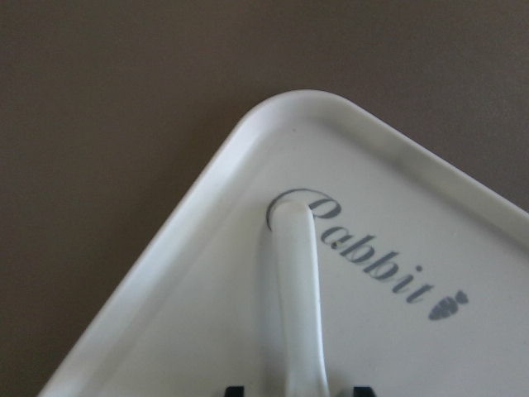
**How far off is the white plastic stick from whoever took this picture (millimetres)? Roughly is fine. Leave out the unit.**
155

